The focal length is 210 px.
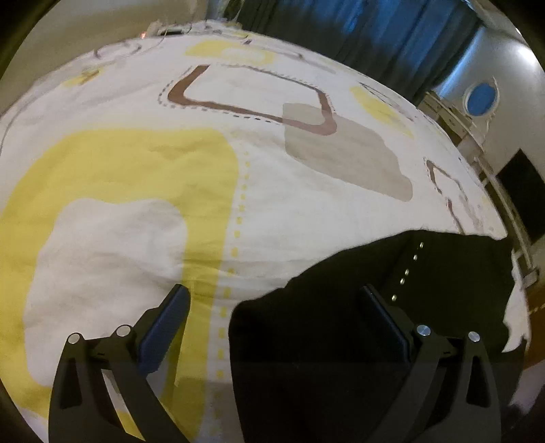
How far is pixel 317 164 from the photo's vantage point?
204 millimetres

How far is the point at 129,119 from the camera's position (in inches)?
6.30

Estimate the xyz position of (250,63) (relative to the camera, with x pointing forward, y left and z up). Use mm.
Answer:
(359, 51, 367)

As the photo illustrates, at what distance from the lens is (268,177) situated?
0.563ft

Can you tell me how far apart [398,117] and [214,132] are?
0.622m

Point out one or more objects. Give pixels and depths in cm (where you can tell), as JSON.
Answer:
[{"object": "white sheet", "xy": [136, 238], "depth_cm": 10.9}, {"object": "white dresser", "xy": [456, 119]}, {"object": "pants", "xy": [436, 284], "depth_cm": 14.3}]

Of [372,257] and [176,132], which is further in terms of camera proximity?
[176,132]

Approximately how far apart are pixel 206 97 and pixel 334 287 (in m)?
0.254

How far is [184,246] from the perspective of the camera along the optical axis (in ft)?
0.388

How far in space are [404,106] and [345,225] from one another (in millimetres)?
1048

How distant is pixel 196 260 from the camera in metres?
0.116

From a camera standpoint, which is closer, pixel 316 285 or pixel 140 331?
pixel 140 331

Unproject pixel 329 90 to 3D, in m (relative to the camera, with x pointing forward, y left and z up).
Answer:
(0.399, -0.133, 0.322)

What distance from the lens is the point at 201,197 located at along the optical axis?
14.0cm

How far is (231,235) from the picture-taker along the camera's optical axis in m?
0.133

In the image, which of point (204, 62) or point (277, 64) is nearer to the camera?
point (204, 62)

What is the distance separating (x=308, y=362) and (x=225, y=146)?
7.04 inches

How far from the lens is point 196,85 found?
0.233 metres
